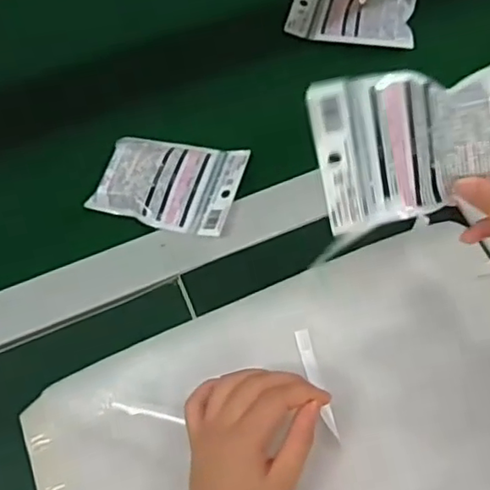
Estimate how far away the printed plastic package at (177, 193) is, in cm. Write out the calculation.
Opposite edges: (102, 175), (236, 195)
True span ≈ 12.7 cm
Apparent span = √((236 - 102)² + (195 - 175)²) = 135 px
Focal length ≈ 610 px
Depth = focal length · true span / apparent span = 610 · 12.7 / 135 = 57.4 cm
